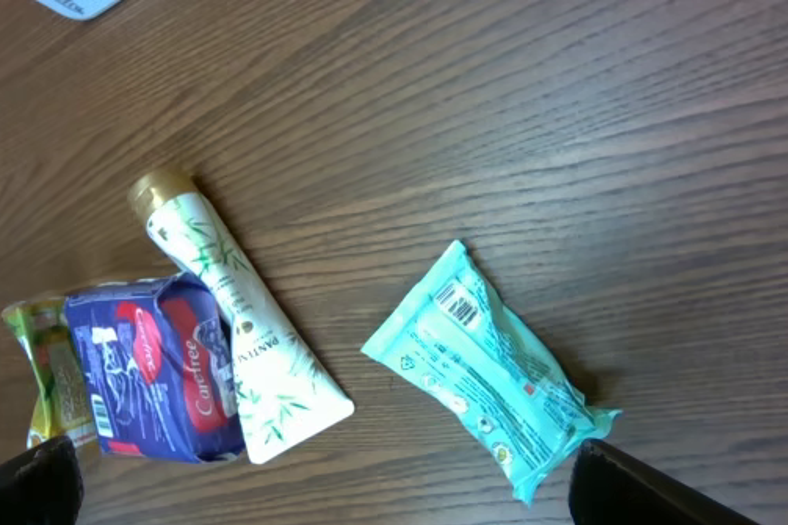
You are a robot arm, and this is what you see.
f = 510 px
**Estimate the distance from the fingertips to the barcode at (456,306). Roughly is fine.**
around 20 cm

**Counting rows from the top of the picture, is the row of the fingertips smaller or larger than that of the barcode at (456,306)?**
larger

